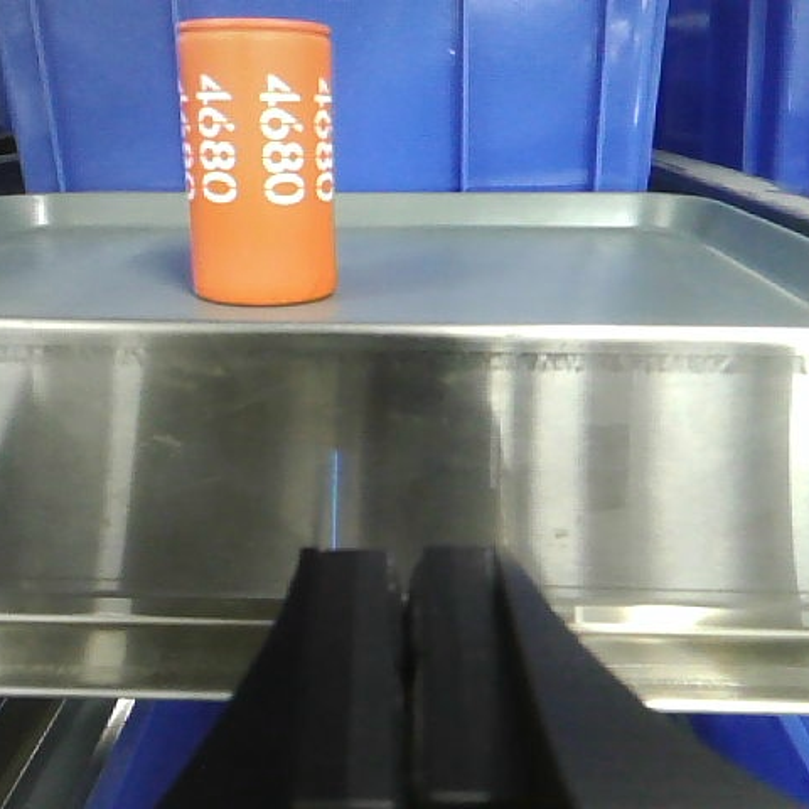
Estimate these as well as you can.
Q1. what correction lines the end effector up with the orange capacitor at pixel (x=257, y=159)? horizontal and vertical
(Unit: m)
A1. Left: 0.039 metres / up: 0.043 metres

